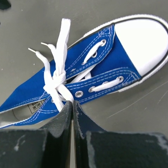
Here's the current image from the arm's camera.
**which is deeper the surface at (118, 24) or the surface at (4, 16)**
surface at (4, 16)

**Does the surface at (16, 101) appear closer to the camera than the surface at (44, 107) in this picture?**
no

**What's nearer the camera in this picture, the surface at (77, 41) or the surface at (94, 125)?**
surface at (94, 125)

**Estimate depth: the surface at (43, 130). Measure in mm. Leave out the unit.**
34

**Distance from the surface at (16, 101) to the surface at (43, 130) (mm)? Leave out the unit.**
187

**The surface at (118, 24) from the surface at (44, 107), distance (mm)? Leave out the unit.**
134

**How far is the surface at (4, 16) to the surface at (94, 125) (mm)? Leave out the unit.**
272

